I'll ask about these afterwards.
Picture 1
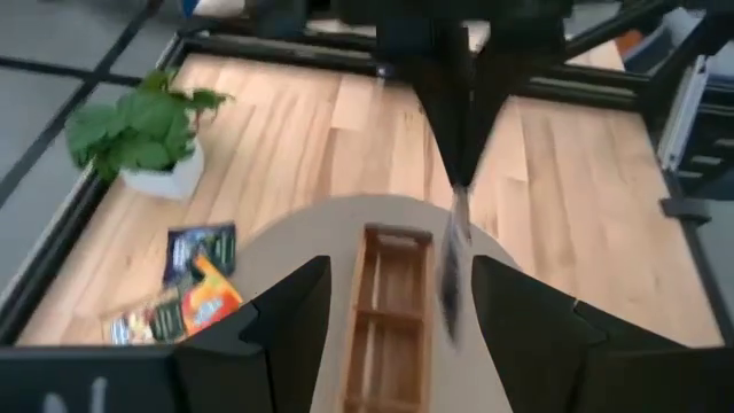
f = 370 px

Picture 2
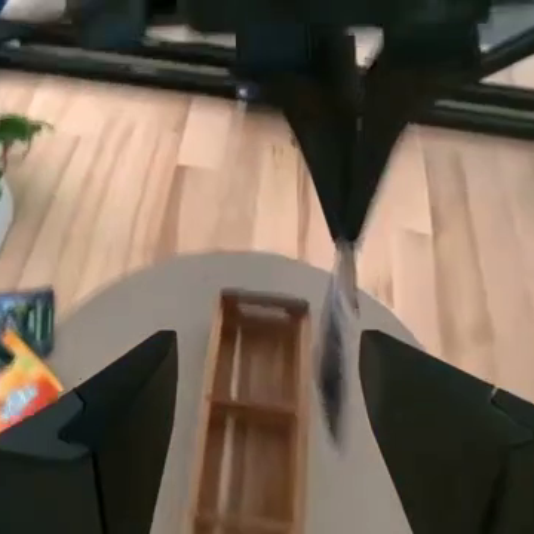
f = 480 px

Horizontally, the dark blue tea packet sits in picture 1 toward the left.
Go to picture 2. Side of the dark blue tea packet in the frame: left.
